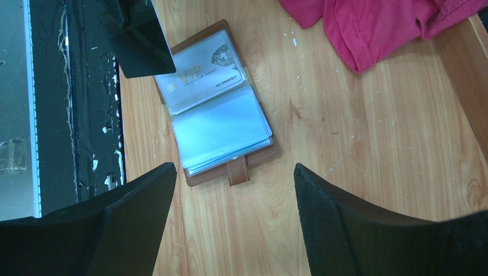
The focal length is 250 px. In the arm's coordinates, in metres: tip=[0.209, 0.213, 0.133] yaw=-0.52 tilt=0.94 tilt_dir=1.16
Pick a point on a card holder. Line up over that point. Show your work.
Card holder: at (234, 169)
Going straight down, the gripper lands at: (251, 162)
Error right in the image: about -0.016 m
Error up in the image: about -0.007 m
Image right, in the arm's axes = (cos(yaw), sin(yaw)) = (cos(-0.52), sin(-0.52)) = (0.868, -0.497)
Image up, in the arm's axes = (-sin(yaw), cos(yaw)) = (0.497, 0.868)
Move = error right * image right + error up * image up = -0.016 * (0.868, -0.497) + (-0.007) * (0.497, 0.868) = (-0.017, 0.002) m
Goal = tip + move = (0.209, 0.213) + (-0.017, 0.002) = (0.192, 0.215) m
Distance to move = sqrt((-0.017)^2 + 0.002^2) = 0.017 m
Lined up before the move (within 0.02 m)? 0.017 < 0.02, so yes
